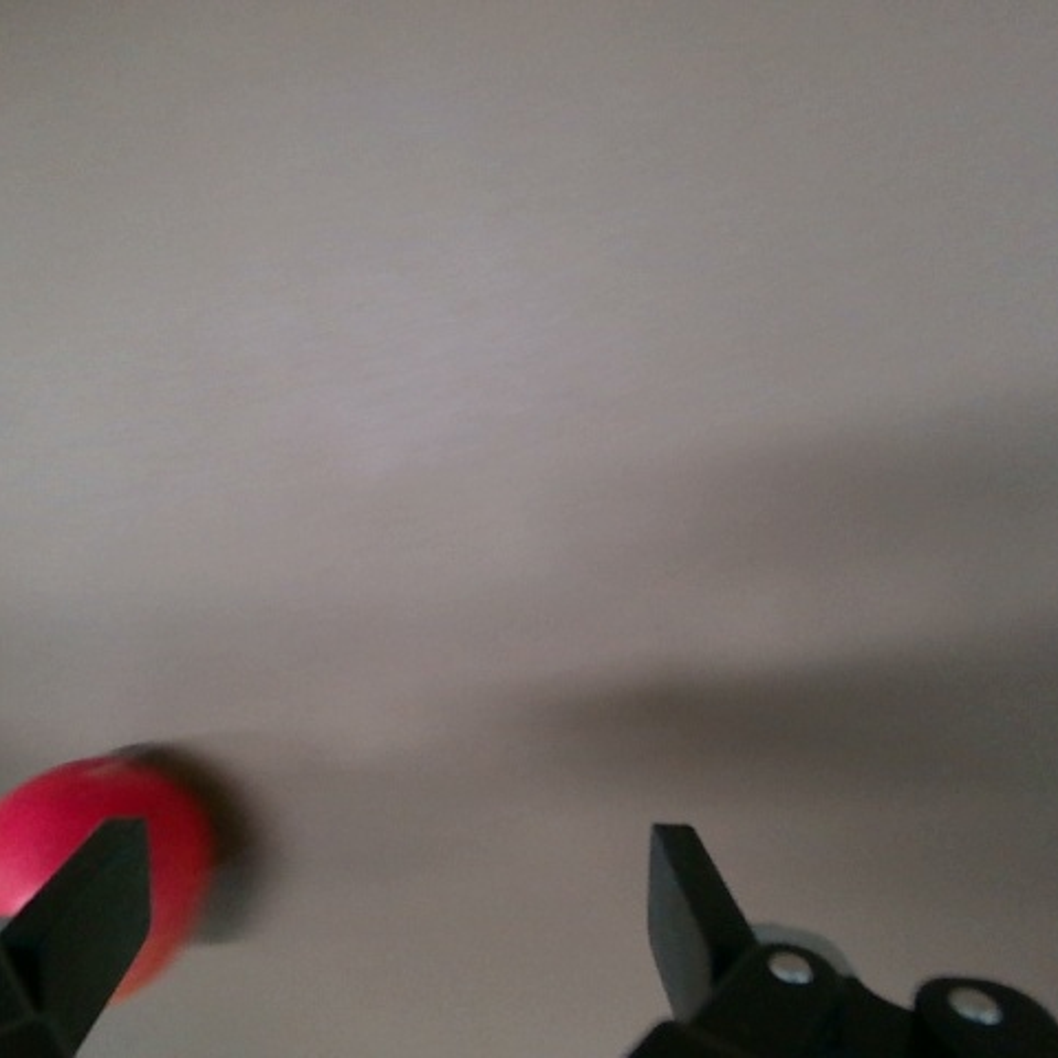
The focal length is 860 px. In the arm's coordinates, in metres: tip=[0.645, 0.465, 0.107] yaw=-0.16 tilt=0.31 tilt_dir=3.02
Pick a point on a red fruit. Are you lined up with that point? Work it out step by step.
Red fruit: pixel (38, 825)
Going straight down, the gripper lands at: (532, 675)
Gap right in the image ≈ -0.143 m
Gap up in the image ≈ -0.042 m
Image right, in the arm's axes = (cos(yaw), sin(yaw)) = (cos(-0.16), sin(-0.16)) = (0.987, -0.159)
Image up, in the arm's axes = (-sin(yaw), cos(yaw)) = (0.159, 0.987)
Move = gap right × image right + gap up × image up = -0.143 × (0.987, -0.159) + (-0.042) × (0.159, 0.987) = (-0.148, -0.019) m
New position = tip + move = (0.645, 0.465) + (-0.148, -0.019) = (0.497, 0.446) m
Length of the move = √((-0.148)² + (-0.019)²) = 0.149 m
Lined up (within 0.02 m)? 0.149 ≥ 0.02, so no
